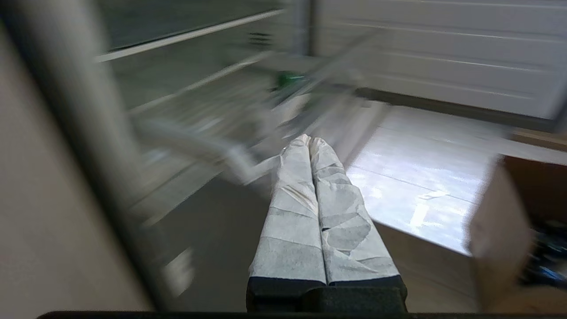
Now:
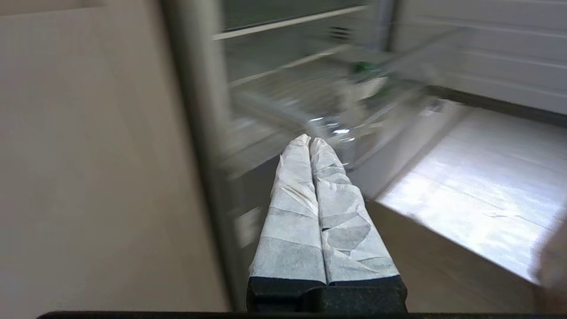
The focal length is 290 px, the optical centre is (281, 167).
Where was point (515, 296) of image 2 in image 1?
[455, 271]
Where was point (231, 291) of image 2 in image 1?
out of view
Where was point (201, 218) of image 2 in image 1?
[122, 271]
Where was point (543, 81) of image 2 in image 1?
[457, 78]
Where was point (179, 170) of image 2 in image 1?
[79, 224]
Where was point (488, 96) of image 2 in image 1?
[412, 95]
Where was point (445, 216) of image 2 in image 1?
[387, 206]
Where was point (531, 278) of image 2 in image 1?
[465, 251]
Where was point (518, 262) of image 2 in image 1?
[453, 238]
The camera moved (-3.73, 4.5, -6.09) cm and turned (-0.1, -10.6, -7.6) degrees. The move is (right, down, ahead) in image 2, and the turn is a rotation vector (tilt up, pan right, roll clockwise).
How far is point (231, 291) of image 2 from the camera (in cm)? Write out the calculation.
Same point in image 1: out of view, so can't triangulate
Estimated depth ≈ 91.1 cm
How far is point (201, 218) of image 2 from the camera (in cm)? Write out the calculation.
Same point in image 1: (122, 271)
Lens distortion: small
With the camera's turn undone = (122, 271) rotated by (0.1, 10.6, 7.6) degrees = (175, 245)
Parallax in y = 245 - 218 = 27 px
Pixels from centre = 245 - 167 = 78 px
Depth = (focal length × move down - pixels from centre × move ahead) / parallax = (290 × 4.5 - 78 × (-6.09)) / 27 = (1305 - (-475.02)) / 27 = 1780.02 / 27 = 65.9 cm
